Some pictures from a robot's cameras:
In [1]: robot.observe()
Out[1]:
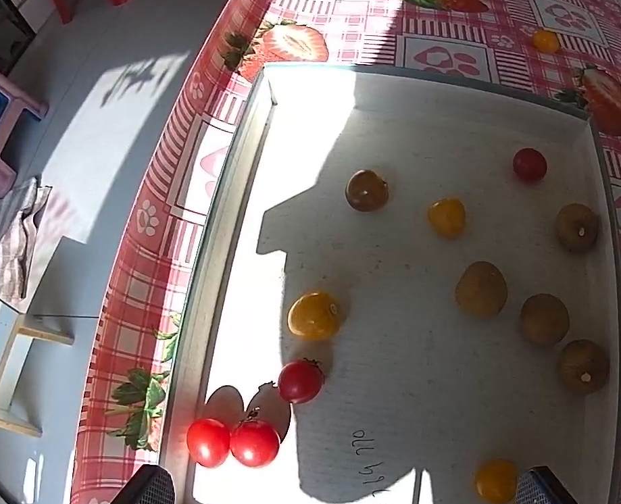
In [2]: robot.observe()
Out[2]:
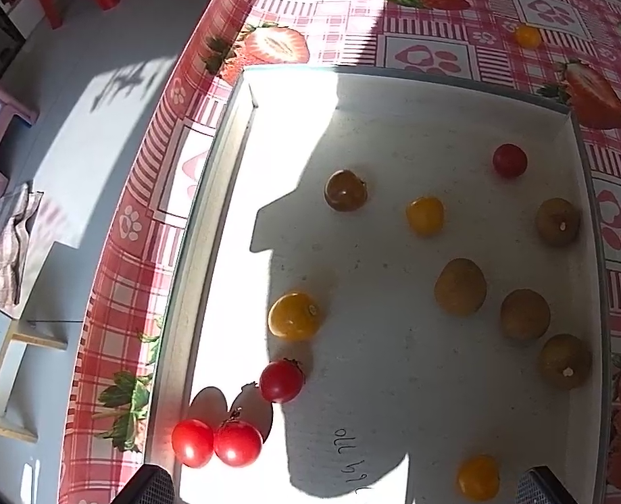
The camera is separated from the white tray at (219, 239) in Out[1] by 21.4 centimetres.
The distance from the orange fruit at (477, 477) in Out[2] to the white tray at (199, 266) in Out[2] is 17.3 centimetres.
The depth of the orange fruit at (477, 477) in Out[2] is 15.7 centimetres.
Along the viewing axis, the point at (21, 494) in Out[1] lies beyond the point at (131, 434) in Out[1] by 52.7 centimetres.
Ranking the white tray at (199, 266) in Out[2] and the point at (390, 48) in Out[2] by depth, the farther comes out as the point at (390, 48) in Out[2].
